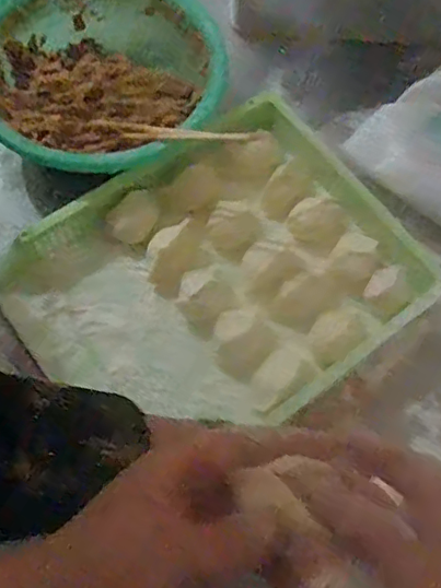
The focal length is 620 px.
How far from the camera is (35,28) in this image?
2.143 feet

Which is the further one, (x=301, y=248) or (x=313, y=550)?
(x=301, y=248)

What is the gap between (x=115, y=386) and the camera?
563 millimetres

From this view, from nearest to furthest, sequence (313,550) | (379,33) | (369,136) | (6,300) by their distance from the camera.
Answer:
1. (313,550)
2. (6,300)
3. (369,136)
4. (379,33)

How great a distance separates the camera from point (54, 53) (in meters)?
0.660

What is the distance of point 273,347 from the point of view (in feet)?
1.797

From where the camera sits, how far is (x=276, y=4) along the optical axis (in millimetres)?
702

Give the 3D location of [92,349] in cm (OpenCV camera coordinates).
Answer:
(-11.8, 5.1, 57.2)

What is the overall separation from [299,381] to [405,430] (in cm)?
12.1

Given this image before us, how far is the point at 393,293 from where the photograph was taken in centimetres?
56.9

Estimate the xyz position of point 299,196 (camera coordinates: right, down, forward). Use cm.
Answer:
(8.0, -9.9, 62.4)

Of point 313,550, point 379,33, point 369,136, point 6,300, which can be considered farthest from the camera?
point 379,33

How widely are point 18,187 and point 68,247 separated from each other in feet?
0.363

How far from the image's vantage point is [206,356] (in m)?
0.557

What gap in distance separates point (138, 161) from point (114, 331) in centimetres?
16.4

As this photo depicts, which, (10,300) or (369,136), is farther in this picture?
(369,136)

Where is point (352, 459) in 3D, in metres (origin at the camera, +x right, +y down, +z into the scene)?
(0.116, 0.145, 0.546)

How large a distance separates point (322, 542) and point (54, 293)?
32.0 cm

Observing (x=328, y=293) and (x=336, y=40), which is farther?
(x=336, y=40)

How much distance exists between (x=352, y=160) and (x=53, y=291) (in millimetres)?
326

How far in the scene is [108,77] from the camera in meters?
0.646

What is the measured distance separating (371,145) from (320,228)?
0.107 m

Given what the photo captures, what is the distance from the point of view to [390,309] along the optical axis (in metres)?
0.560
